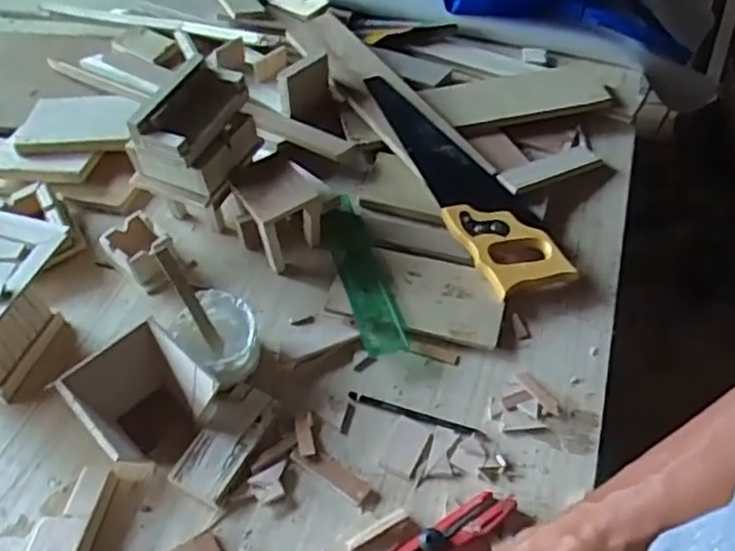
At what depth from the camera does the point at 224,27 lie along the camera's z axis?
1082mm

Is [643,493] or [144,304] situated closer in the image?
[643,493]

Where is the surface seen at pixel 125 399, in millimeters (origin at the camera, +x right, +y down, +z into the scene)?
(-244, 126, 674)

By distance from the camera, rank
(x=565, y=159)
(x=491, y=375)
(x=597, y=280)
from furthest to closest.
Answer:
(x=565, y=159) > (x=597, y=280) > (x=491, y=375)

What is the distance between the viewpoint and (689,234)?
5.996 ft

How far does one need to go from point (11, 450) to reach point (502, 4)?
95.6 cm

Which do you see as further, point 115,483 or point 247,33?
point 247,33

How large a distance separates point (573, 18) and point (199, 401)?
877mm

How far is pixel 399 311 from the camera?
2.406 feet

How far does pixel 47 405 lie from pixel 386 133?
0.54 metres

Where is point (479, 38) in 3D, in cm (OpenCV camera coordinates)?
(18.8, -39.7, 112.0)

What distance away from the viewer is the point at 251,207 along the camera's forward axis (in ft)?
2.46

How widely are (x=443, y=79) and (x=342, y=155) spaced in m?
0.24

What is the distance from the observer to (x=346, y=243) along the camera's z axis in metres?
0.81

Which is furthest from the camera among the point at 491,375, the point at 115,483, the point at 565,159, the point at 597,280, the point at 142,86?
the point at 142,86

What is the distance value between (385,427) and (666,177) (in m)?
1.49

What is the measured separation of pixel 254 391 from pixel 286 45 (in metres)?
0.60

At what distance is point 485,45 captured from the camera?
1.11 m

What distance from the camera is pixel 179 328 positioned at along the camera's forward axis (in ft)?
2.32

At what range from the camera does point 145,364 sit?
2.223 ft

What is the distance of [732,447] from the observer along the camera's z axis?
39.1 cm

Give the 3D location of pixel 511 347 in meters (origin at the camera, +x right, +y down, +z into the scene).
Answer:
(0.154, 0.077, 0.719)

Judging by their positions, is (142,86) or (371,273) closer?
(371,273)
